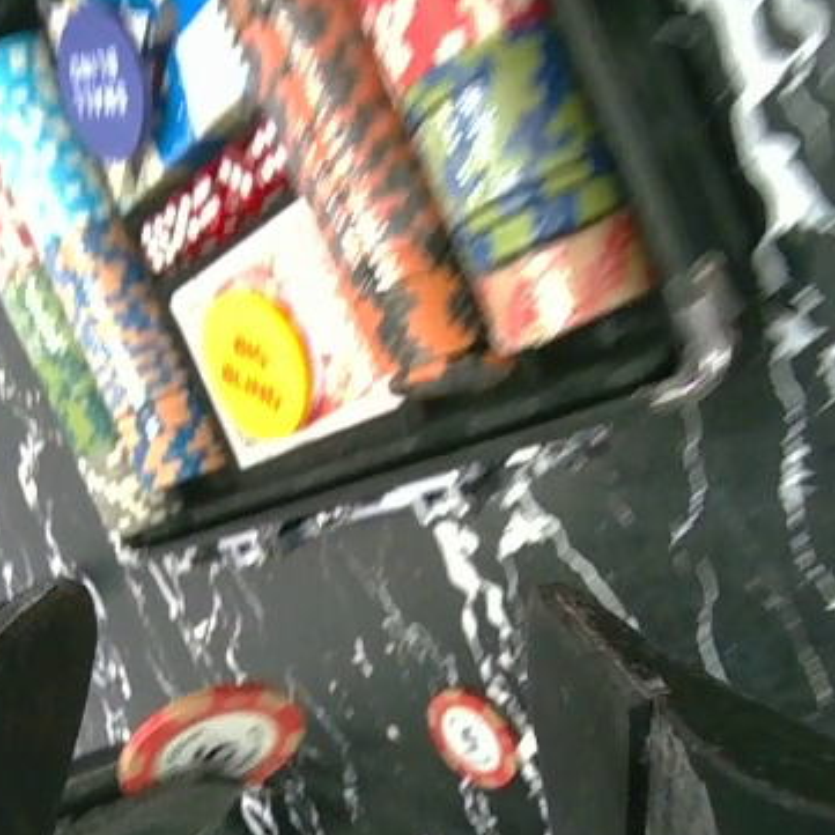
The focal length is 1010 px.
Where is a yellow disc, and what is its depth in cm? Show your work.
Position in the image: (255, 341)
Opposite edges: (257, 292), (257, 438)
Span in the image = 438 - 292 = 146 px
Actual span ≈ 4.8 cm
Distance from the camera = focal length × actual span / span in the image = 1010 × 4.8 / 146 = 33.2 cm
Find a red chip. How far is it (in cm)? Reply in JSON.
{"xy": [227, 734], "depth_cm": 21.1}
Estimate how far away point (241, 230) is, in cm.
31.6
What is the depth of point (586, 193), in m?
0.208
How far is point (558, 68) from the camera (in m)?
0.206
